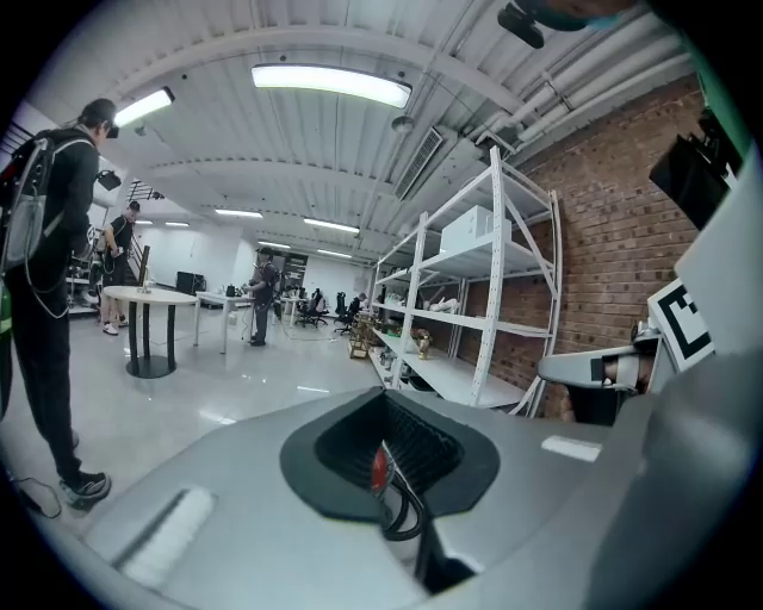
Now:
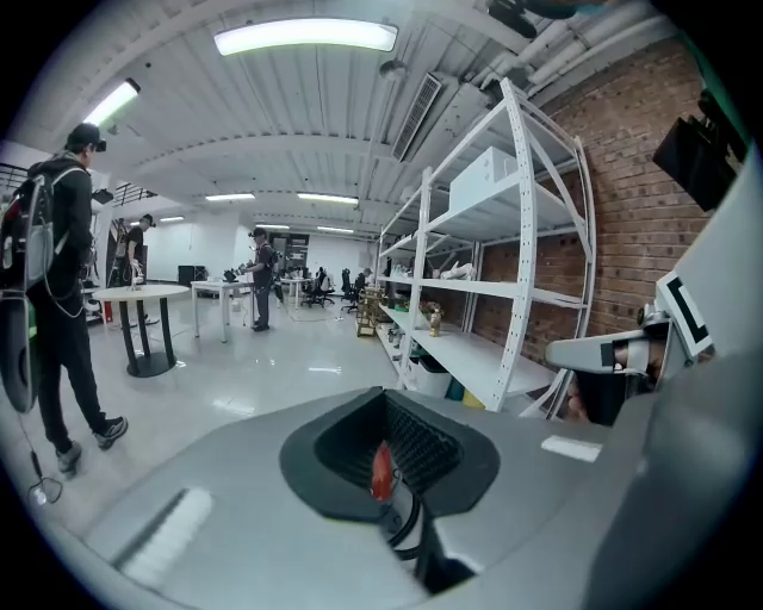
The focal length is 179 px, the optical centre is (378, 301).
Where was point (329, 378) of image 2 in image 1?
[324, 394]
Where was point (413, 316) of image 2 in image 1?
[404, 341]
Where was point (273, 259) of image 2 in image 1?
[275, 278]
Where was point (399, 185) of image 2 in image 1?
[398, 219]
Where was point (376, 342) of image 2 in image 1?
[368, 364]
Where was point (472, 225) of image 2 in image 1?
[459, 266]
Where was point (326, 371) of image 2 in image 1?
[315, 391]
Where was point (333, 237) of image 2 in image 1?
[331, 260]
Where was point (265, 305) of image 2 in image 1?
[263, 321]
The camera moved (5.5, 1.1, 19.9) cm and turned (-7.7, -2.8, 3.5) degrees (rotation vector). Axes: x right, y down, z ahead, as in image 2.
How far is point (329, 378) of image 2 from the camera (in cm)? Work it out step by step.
Match in image 1: (324, 394)
Lens distortion: too large to triangulate
Estimated depth ≈ 163.4 cm
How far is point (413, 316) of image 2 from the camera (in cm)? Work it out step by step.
Match in image 1: (404, 341)
Lens distortion: small
Without the rotation = (404, 341) rotated by (7.7, 2.8, -3.5) degrees = (414, 315)
Parallax in x = 414 - 413 = 1 px, too small to triangulate
Estimated depth ≈ 144.7 cm
